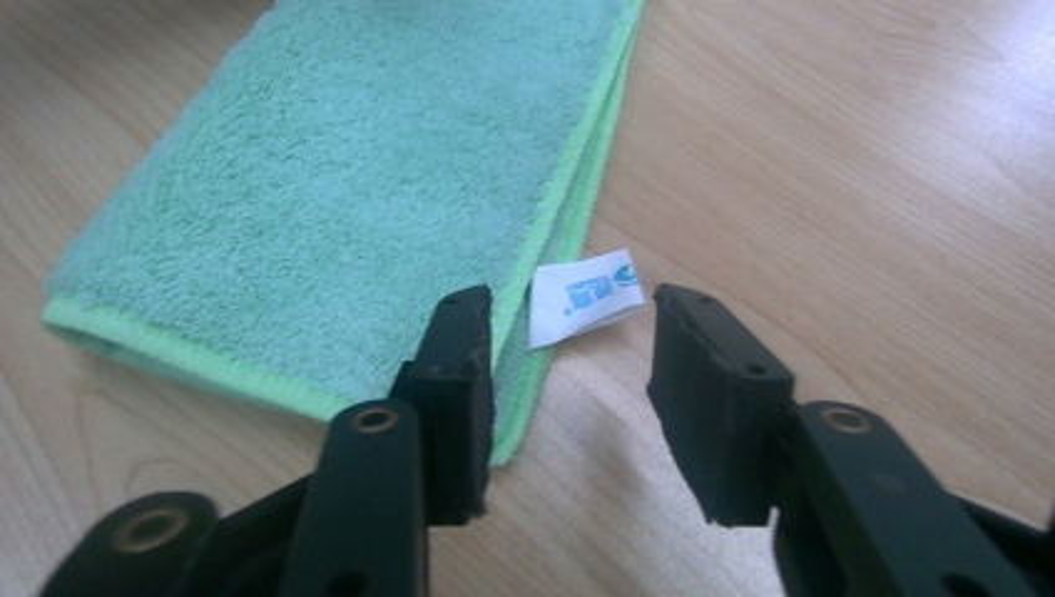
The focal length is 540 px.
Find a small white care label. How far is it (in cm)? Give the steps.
Position in the image: (588, 294)
Edge pixels: (530, 310), (635, 278)
Span in pixels = √((635 - 530)² + (310 - 278)²) = 110 px
Real span ≈ 3.0 cm
Depth = focal length × real span / span in pixels = 540 × 3.0 / 110 = 14.7 cm
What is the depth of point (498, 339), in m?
0.143
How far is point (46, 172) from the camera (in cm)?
17.5
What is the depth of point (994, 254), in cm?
15.8
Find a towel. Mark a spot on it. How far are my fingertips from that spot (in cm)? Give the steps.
Where the fingertips would meet: pixel (569, 329), depth ≈ 11.2 cm
Towel: pixel (367, 180), depth ≈ 16.5 cm
Forward = object depth - fingertip depth = 16.5 - 11.2 = 5.3 cm
Right of the fingertips ≈ -5.8 cm
Down from the fingertips ≈ -4.3 cm
Straight-line distance = √(forward² + right² + down²) = √(5.3² + (-5.8)² + (-4.3)²) = 9.0 cm
